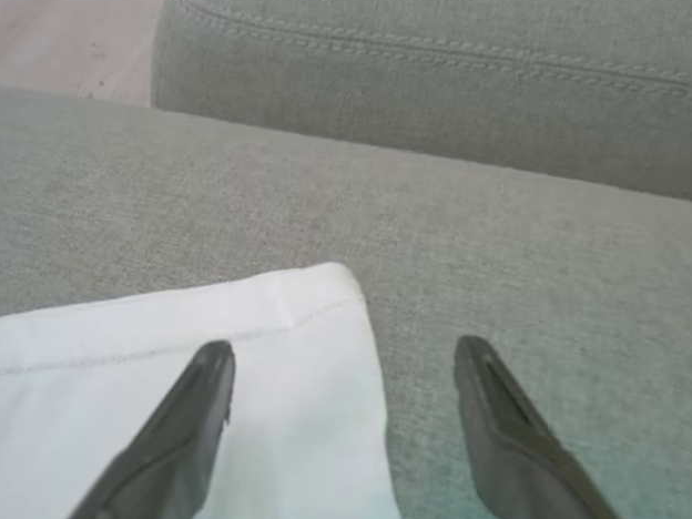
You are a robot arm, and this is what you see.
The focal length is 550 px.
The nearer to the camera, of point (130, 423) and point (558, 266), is point (130, 423).
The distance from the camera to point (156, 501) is 3 inches.
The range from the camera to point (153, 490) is 3 inches.
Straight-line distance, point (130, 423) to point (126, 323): 1 inch.
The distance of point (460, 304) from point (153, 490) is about 4 inches.
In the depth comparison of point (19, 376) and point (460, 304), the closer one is point (19, 376).
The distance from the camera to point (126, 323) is 5 inches.
